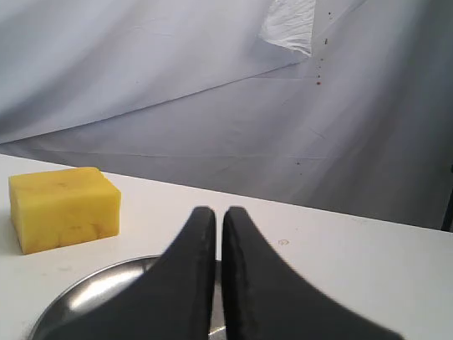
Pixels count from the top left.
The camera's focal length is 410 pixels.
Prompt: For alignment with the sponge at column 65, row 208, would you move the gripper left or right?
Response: left

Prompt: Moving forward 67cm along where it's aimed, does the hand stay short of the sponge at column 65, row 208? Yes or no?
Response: no

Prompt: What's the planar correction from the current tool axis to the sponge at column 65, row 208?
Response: left 18.0cm, down 17.9cm

